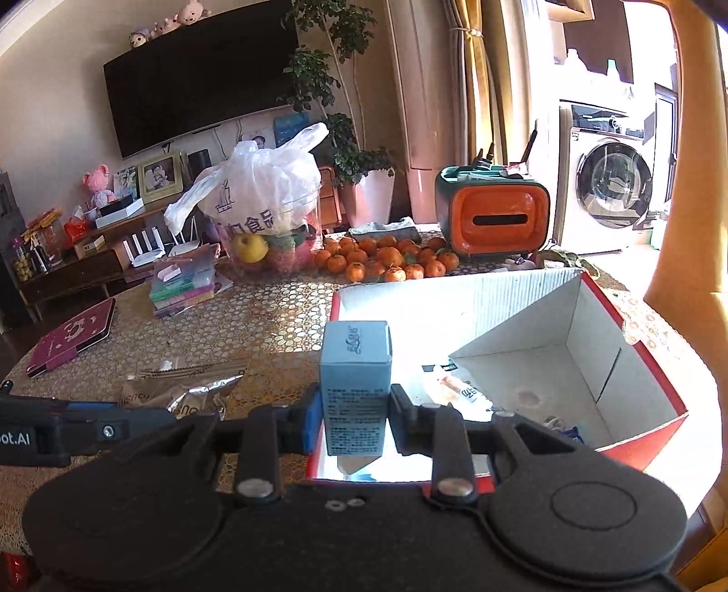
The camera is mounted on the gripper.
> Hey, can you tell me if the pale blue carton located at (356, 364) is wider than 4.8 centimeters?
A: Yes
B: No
B
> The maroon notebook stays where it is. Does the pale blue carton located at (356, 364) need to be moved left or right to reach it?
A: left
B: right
A
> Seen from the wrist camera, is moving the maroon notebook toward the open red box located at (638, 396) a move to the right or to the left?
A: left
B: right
B
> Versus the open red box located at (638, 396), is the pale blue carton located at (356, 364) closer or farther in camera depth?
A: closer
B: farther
A
